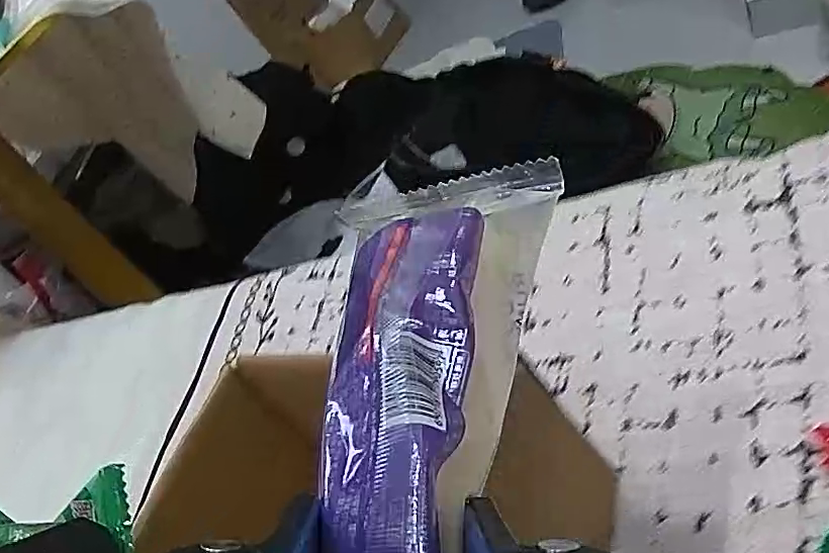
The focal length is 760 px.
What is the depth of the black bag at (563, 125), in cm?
113.8
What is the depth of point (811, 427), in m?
0.259
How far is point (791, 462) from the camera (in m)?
0.257
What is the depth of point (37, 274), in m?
1.453
